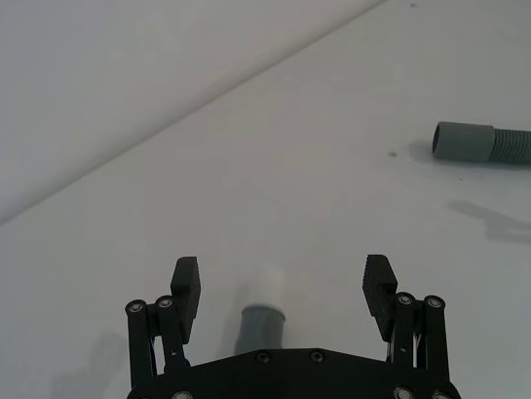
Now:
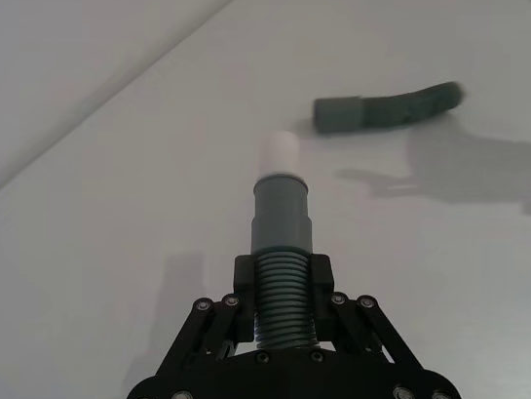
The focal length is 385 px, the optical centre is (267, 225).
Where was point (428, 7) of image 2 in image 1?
out of view
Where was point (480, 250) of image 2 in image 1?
out of view
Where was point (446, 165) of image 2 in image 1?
out of view
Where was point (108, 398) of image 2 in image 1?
hidden
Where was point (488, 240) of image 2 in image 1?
out of view
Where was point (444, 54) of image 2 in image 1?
out of view
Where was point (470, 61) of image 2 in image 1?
out of view
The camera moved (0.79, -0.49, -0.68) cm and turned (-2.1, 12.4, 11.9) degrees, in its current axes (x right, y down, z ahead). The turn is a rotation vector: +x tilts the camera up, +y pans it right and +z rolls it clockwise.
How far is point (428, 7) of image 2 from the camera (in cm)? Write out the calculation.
Same point in image 1: out of view, so can't triangulate
Estimated depth ~ 43.0 cm
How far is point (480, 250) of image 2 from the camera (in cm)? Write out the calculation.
Same point in image 1: out of view, so can't triangulate
Estimated depth ~ 26.4 cm
